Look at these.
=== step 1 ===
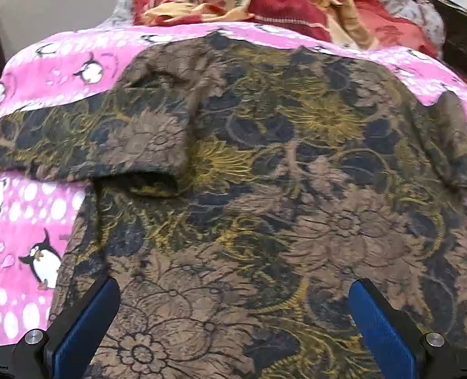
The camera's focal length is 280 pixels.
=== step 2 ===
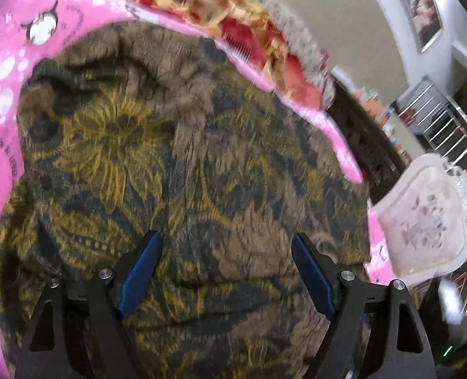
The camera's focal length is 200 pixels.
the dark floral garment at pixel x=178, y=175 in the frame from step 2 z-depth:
0.13 metres.
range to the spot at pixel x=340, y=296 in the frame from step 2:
0.06 metres.
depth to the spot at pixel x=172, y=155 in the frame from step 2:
0.13 metres.
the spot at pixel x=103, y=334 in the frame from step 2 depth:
0.04 metres.
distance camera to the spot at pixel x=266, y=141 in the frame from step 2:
0.20 metres.
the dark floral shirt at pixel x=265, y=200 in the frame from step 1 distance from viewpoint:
0.24 metres.
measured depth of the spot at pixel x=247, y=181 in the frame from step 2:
0.17 metres.
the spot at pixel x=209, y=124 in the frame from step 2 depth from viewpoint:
0.16 metres.
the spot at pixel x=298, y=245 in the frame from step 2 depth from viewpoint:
0.11 metres.
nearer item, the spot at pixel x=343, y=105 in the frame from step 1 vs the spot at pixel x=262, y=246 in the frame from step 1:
The spot at pixel x=262, y=246 in the frame from step 1.
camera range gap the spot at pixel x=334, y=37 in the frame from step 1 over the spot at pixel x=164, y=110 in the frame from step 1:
0.42 metres.
